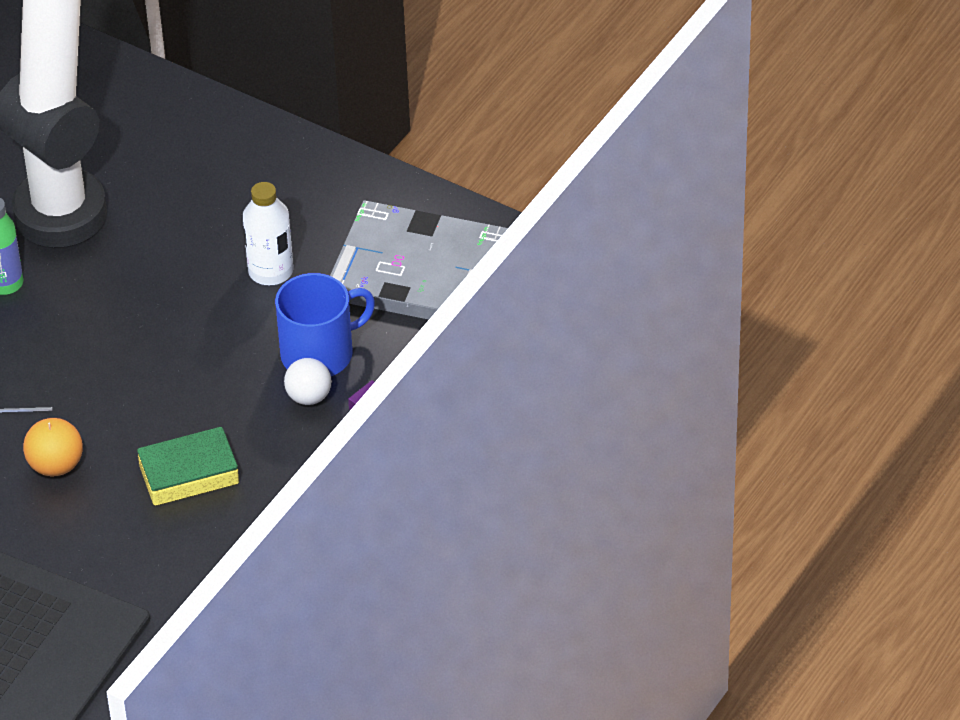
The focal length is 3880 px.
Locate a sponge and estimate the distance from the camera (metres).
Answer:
(188, 466), 4.592 metres

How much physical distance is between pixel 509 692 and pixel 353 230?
2.089 feet

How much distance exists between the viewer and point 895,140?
240.35 inches

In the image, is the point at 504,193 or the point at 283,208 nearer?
the point at 283,208

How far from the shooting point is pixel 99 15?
5724 mm

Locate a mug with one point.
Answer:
[318,320]

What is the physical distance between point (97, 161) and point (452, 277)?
51.8 cm

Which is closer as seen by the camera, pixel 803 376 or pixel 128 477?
pixel 128 477

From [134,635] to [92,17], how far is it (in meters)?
1.52

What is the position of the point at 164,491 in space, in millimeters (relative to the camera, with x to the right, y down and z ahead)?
(-372, 155, 4579)

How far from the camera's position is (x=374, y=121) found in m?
6.02

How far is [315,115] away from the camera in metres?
5.93

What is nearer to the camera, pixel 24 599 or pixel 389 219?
pixel 24 599

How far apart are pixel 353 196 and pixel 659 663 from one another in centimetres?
73.5

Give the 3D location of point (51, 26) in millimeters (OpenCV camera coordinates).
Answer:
(-516, -401, 4670)

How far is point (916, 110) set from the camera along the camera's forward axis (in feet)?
20.18

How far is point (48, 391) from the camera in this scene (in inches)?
185.92

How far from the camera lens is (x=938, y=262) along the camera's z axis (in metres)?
5.92

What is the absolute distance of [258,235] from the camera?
4.77 metres
